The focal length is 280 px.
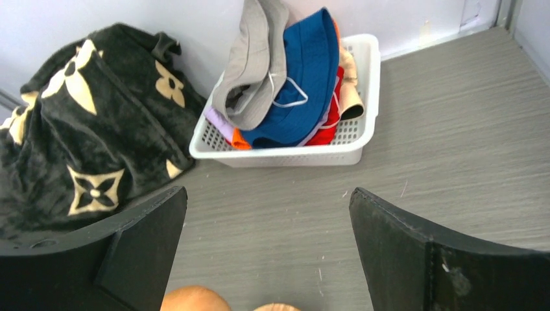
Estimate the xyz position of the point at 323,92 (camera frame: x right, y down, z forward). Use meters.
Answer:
(0.091, -0.117, 0.493)

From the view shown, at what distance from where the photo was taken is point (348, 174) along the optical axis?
0.493 meters

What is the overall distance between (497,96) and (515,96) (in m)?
0.022

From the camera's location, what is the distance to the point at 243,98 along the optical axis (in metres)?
0.531

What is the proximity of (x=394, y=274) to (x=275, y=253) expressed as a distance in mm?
393

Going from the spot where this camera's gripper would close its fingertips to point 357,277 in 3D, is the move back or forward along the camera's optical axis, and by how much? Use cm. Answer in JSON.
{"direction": "forward", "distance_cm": 24.7}

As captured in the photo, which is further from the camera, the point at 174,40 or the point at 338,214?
the point at 174,40

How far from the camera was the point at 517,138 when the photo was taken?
409 millimetres

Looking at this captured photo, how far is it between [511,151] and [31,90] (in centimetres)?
86.4

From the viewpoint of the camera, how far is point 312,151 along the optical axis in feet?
1.375

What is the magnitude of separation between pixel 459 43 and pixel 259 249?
0.556m

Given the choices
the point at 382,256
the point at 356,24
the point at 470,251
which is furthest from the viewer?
the point at 356,24

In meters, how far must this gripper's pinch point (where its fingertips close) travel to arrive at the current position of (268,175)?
0.418

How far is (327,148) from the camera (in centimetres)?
41.1

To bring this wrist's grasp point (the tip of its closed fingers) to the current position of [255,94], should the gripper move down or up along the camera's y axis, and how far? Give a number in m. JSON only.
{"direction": "up", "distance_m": 0.137}

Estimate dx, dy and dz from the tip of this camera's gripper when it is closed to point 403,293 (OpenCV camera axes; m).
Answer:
(0.046, 0.026, -0.059)

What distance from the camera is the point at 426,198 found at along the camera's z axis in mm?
416

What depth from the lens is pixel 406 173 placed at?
0.449 meters

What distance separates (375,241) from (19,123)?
71.8 cm

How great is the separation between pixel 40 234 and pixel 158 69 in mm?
447

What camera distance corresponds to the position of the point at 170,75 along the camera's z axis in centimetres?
61.2

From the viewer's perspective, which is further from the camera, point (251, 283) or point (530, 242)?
point (251, 283)

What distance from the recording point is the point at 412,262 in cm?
8.4

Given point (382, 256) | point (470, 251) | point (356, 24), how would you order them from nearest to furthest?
point (470, 251) < point (382, 256) < point (356, 24)

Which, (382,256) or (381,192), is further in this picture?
(381,192)

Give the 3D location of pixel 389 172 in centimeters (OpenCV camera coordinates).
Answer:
(19.5, 2.2, 46.3)

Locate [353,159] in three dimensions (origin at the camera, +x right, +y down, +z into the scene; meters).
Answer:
(0.136, 0.001, 0.469)
